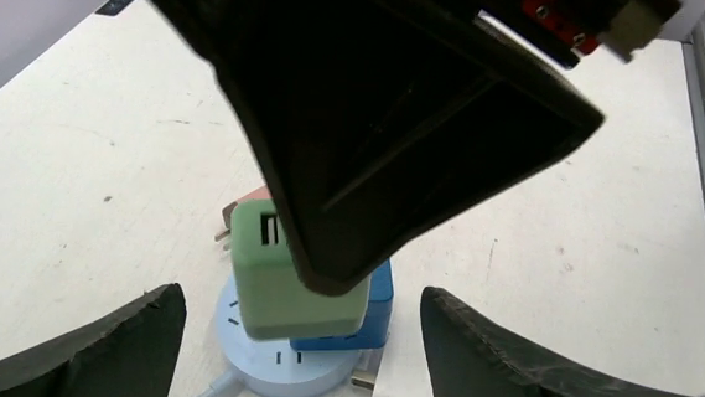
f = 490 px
How long is a straight line from the fingertips to the blue cube plug, in mm? A rough figure will do. Just the number.
145

Where does the green block sit laterally compared with the fingertips, in mm? A rough figure will do. Just the number. Positive means left.
+6

